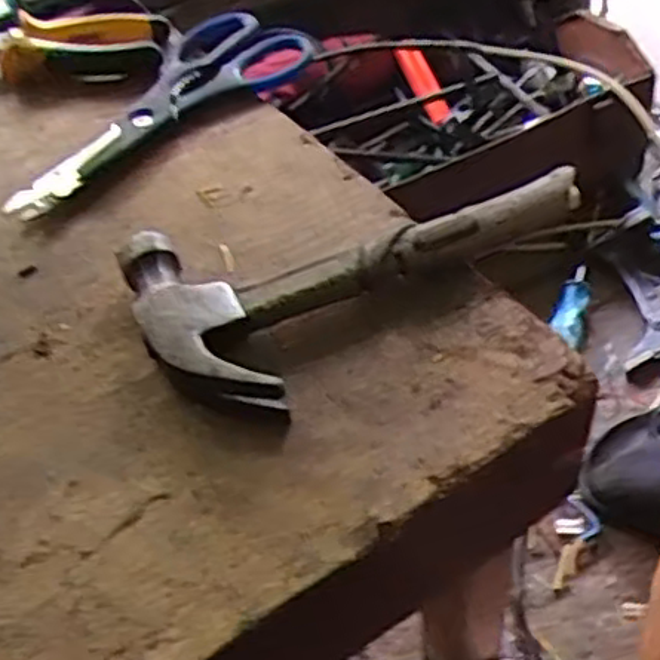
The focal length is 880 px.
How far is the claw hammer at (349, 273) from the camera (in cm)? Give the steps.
Edge pixels: (121, 270), (580, 200)
Physical size across the view ≈ 20.7 cm
Apparent size = √((580 - 121)² + (270 - 200)²) = 464 px
Depth = focal length × physical size / apparent size = 880 × 20.7 / 464 = 39.3 cm
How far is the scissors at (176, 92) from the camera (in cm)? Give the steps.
Edge pixels: (2, 209), (313, 39)
Physical size across the view ≈ 20.1 cm
Apparent size = √((313 - 2)² + (209 - 39)²) = 354 px
Depth = focal length × physical size / apparent size = 880 × 20.1 / 354 = 50.0 cm
